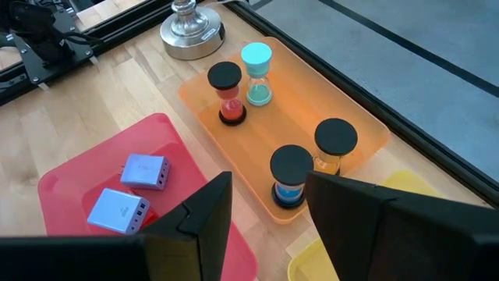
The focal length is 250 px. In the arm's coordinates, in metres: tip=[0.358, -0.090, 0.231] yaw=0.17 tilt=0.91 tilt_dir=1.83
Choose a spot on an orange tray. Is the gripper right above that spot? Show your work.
Orange tray: pixel (309, 101)
Where the gripper would land: (279, 255)
Error right in the image ≈ 0.064 m
Error up in the image ≈ 0.241 m
Image right, in the arm's axes = (cos(yaw), sin(yaw)) = (cos(0.17), sin(0.17)) = (0.986, 0.169)
Image up, in the arm's axes = (-sin(yaw), cos(yaw)) = (-0.169, 0.986)
Move = error right * image right + error up * image up = 0.064 * (0.986, 0.169) + 0.241 * (-0.169, 0.986) = (0.022, 0.248) m
Target = tip + move = (0.358, -0.090) + (0.022, 0.248) = (0.380, 0.158) m
Length of the move = sqrt(0.022^2 + 0.248^2) = 0.249 m
Lined up (within 0.02 m)? 0.249 >= 0.02, so no
